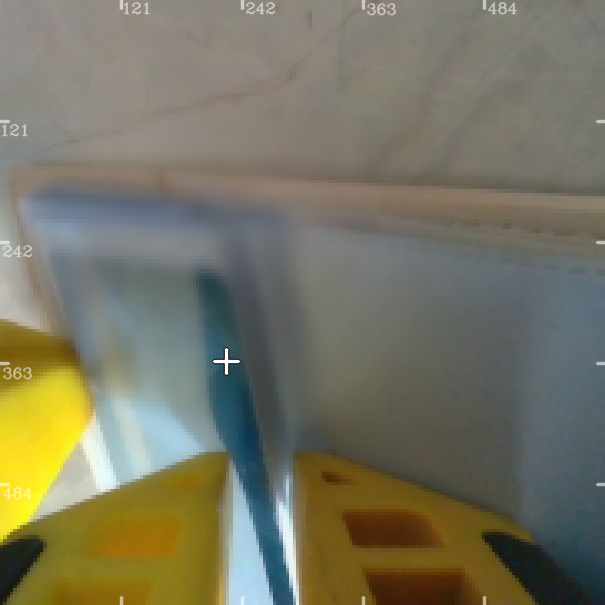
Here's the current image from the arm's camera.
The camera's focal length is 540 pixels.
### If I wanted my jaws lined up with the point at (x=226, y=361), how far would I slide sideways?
6 mm to the left.

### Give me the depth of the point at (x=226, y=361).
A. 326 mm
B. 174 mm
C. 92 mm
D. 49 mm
C

